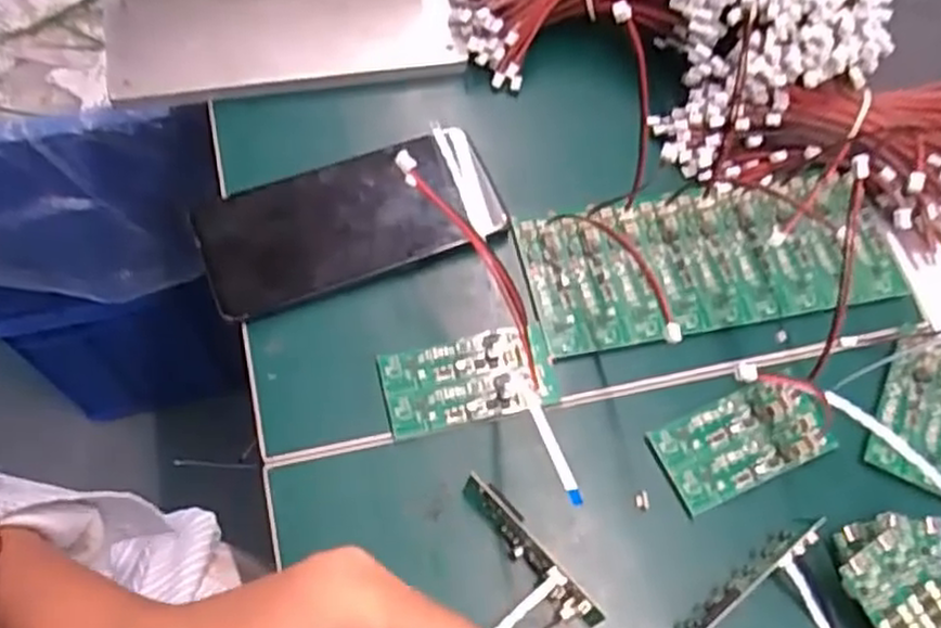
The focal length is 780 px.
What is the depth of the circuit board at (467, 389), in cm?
38.0
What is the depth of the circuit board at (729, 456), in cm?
37.4
